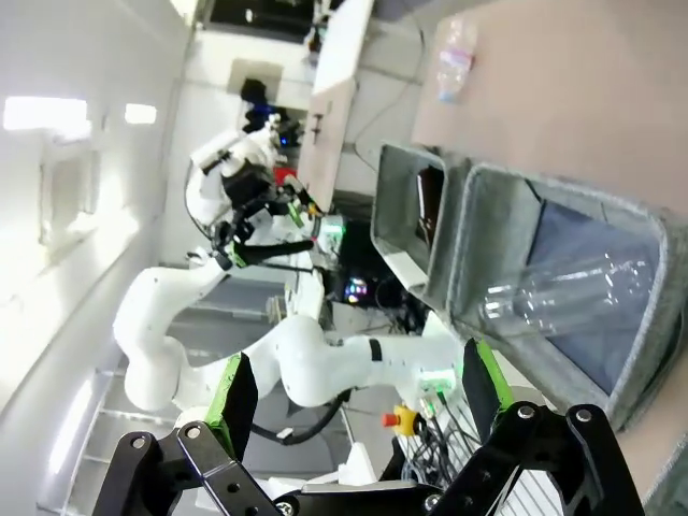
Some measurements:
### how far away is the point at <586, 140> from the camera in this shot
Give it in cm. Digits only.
39.5

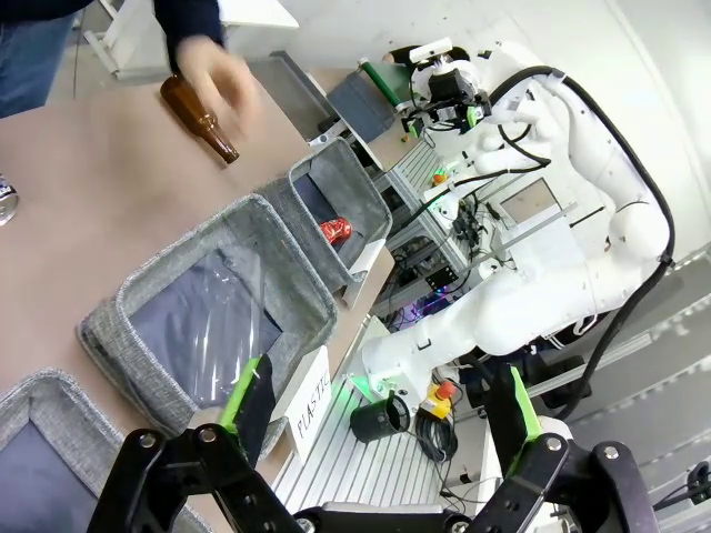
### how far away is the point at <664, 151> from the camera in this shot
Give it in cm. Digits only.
217.1

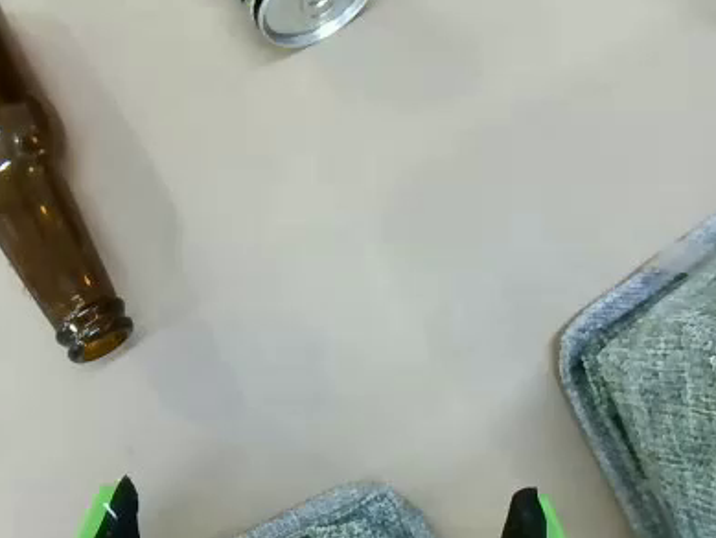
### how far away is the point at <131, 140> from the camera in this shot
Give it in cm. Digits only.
25.9

